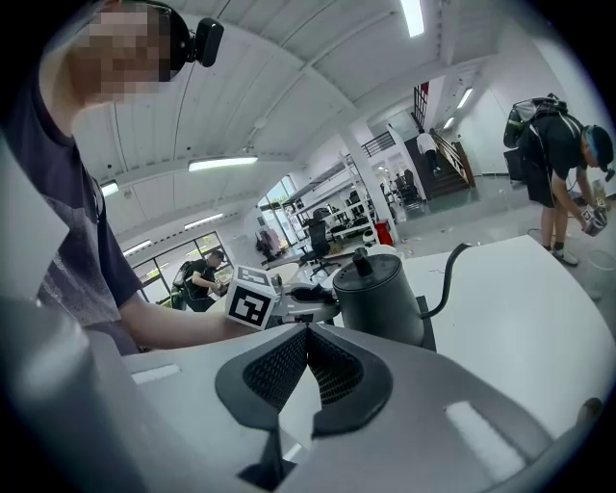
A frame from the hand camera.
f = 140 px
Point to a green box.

Not in this picture

Give the pixel coordinates of the kettle.

column 377, row 294

Please verify whether the lens is less than 1 m from the spot at pixel column 368, row 214.

No

